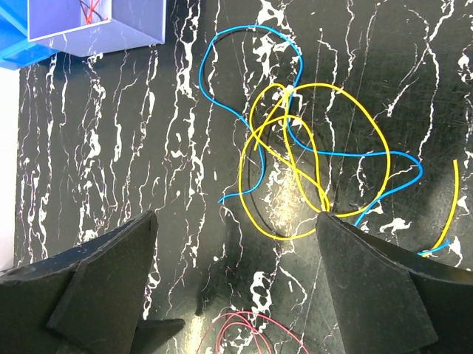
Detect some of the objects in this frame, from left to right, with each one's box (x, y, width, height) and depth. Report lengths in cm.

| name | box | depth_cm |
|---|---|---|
| purple box | [28, 0, 138, 57] | 39.2 |
| yellow wire | [282, 119, 48, 92] | 26.5 |
| yellow wire | [423, 159, 37, 98] | 22.2 |

